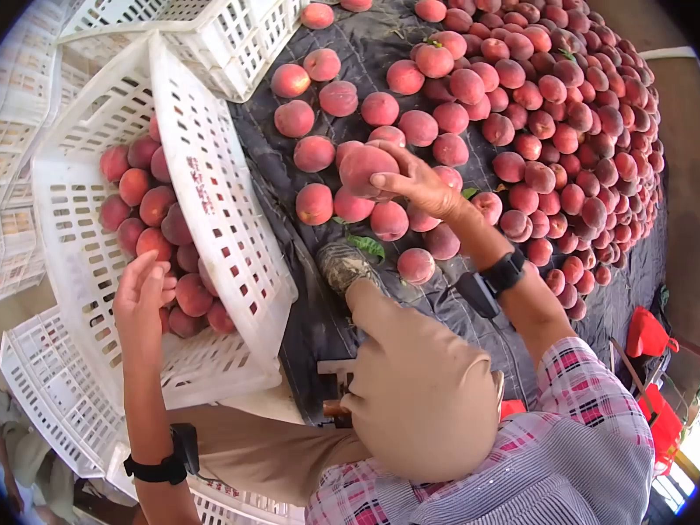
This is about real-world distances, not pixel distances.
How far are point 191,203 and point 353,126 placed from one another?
1.338ft

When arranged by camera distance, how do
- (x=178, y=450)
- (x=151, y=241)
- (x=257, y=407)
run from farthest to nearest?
(x=257, y=407) > (x=151, y=241) > (x=178, y=450)

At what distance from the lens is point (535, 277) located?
0.287 metres

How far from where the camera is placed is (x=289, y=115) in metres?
0.453

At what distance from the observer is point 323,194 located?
488 millimetres

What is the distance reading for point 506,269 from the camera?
11.69 inches

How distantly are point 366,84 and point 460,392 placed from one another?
0.600 meters

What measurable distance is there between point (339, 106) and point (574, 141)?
59.3 cm

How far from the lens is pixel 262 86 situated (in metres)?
0.474

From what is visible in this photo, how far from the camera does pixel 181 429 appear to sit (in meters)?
0.232

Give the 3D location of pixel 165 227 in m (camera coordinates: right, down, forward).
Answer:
(-0.319, -0.063, 0.384)

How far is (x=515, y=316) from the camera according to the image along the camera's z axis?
31.1cm

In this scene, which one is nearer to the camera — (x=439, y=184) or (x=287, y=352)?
(x=439, y=184)

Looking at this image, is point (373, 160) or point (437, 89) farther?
point (437, 89)

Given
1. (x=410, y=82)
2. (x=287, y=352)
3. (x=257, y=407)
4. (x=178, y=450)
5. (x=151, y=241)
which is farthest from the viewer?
(x=257, y=407)

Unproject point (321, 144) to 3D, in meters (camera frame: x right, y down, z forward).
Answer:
(-0.053, -0.225, 0.476)

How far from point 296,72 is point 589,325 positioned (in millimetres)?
1246

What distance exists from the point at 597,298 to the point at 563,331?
0.799 meters

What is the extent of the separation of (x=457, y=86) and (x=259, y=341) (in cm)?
57.1

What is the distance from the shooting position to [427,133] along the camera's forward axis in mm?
480

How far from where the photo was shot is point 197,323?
451mm

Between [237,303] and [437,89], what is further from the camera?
[437,89]

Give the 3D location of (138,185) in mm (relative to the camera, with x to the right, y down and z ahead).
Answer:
(-384, -145, 363)
